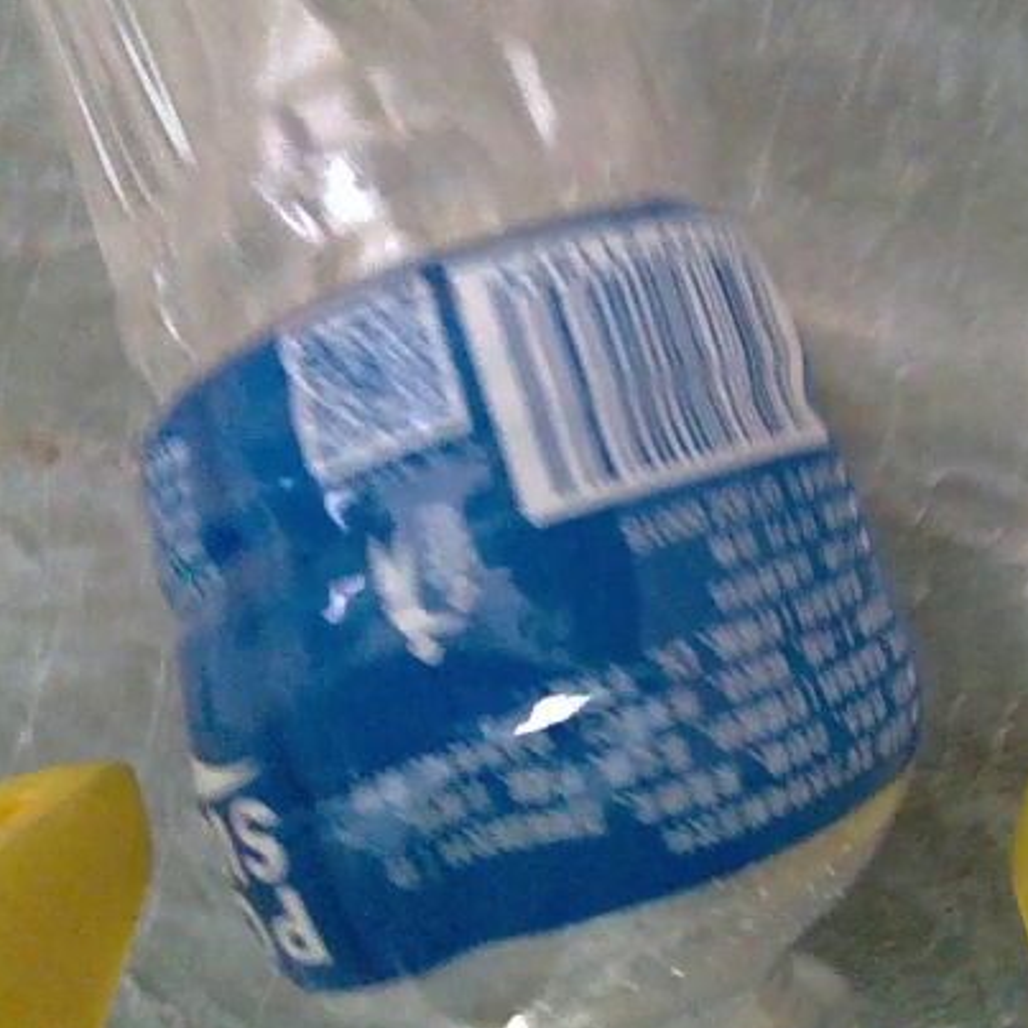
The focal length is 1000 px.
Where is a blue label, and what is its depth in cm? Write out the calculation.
Location: (549, 651)
Edges: (414, 268), (613, 909)
Size in pixels = sqrt((613 - 414)**2 + (909 - 268)**2) = 671 px
Actual size ~ 4.6 cm
Depth = focal length * actual size / size in pixels = 1000 * 4.6 / 671 = 6.9 cm
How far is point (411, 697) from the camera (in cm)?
6.7
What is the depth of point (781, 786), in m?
0.069
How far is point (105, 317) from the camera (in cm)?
15.4
